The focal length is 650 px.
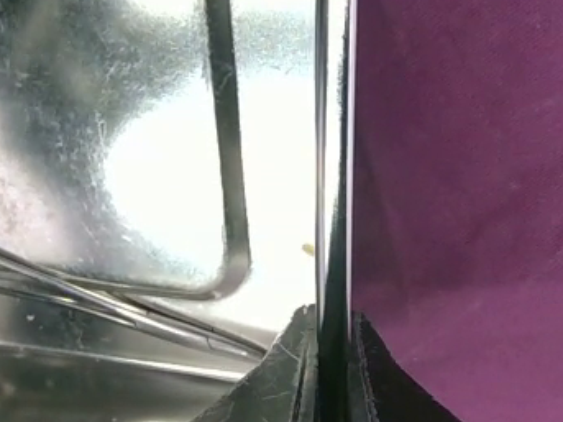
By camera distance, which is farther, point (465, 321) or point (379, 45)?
point (465, 321)

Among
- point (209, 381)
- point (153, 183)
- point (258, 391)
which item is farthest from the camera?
point (209, 381)

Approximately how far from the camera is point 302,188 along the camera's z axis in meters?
0.147

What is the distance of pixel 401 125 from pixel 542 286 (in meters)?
0.053

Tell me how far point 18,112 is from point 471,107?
0.101 meters

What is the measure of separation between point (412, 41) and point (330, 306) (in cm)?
5.6

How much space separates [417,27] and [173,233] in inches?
2.92

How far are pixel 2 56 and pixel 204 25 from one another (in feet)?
0.155

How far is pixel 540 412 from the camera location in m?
0.170

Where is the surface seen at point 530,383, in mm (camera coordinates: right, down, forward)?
(67, 46, 166)

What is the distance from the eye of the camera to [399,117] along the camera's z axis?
0.457 ft

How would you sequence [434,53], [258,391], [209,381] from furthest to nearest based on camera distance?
[209,381]
[434,53]
[258,391]

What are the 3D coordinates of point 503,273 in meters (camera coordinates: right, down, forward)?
(0.054, 0.015, 0.152)

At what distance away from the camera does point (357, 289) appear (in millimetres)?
163

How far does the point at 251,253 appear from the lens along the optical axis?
15.6 cm

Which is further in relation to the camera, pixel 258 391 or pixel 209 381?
pixel 209 381

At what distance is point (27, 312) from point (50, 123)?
0.056 meters

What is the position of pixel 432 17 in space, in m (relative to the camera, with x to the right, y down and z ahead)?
(0.030, -0.038, 0.128)

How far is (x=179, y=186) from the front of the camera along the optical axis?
6.02 inches

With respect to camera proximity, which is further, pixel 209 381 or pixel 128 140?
pixel 209 381

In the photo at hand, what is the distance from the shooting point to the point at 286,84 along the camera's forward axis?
0.135 meters

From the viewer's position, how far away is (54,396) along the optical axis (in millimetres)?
185

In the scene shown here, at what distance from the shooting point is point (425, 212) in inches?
5.85
